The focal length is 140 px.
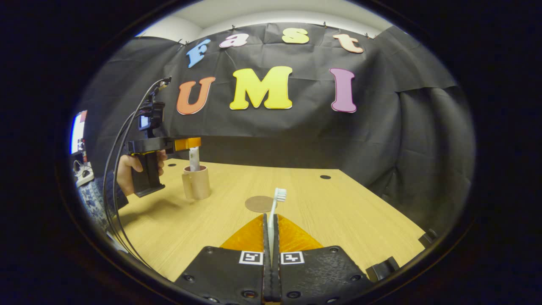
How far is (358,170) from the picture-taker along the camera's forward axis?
0.76 metres

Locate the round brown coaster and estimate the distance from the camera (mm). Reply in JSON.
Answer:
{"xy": [259, 203], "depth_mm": 382}

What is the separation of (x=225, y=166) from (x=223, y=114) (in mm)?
353

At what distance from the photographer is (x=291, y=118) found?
71.7 cm

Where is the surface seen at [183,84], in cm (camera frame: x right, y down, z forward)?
(-69.3, -63.0, 73.9)

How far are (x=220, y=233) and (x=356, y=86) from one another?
1.01 meters

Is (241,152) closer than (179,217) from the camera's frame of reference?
No

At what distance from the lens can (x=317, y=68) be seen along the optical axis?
0.64 meters

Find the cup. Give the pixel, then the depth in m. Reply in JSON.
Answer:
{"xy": [195, 182], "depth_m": 0.355}

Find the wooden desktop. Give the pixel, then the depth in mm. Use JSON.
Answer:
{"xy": [338, 220], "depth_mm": 293}

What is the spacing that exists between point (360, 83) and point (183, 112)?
1.22 meters

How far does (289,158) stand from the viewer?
784mm

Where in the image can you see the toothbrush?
[271, 228]

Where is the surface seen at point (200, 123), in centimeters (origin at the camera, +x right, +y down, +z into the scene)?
(-46.2, -23.5, 76.5)

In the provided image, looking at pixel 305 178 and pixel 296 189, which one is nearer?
pixel 296 189

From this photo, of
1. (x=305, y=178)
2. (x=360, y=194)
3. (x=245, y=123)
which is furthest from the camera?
(x=245, y=123)

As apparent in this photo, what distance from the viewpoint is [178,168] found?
0.63 m

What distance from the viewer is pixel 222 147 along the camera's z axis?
31.05 inches

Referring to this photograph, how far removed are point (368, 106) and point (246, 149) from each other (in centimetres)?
83.3

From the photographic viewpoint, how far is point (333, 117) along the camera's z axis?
0.70m

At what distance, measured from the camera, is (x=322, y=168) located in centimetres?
79.9
